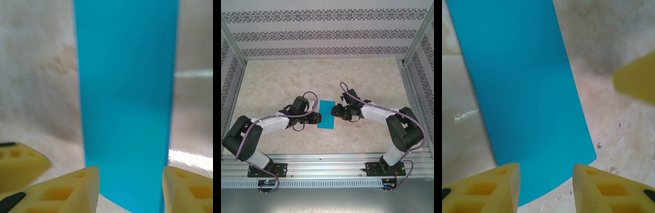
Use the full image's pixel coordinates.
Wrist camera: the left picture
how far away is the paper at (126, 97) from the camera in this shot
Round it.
It's roughly 14 cm from the lens.

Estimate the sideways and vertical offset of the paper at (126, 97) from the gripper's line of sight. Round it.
0 cm to the left and 2 cm up should do it.

